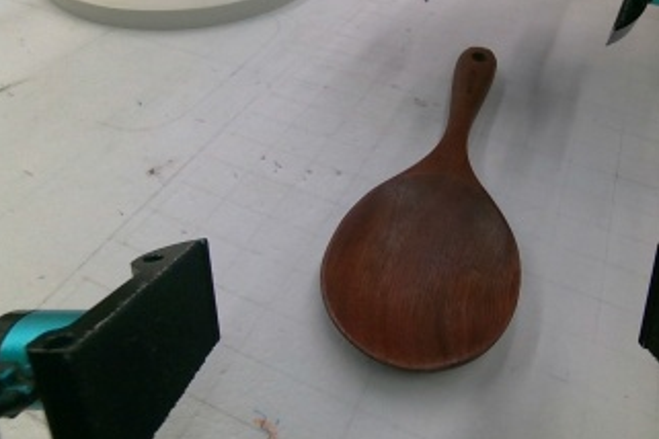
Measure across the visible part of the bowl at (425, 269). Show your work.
True size ≈ 6.7 cm
Edges: (392, 177), (521, 269)
Size in pixels = √((521 − 392)² + (269 − 177)²) = 158 px
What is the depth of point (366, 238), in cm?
17.6
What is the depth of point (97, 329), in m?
0.061
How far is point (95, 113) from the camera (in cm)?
23.7
